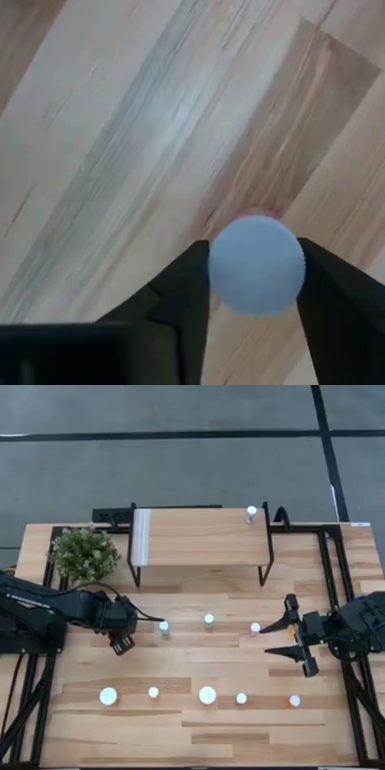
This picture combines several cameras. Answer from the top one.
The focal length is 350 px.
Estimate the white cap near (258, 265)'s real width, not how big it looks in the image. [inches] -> Around 1.1 inches, I'd say.
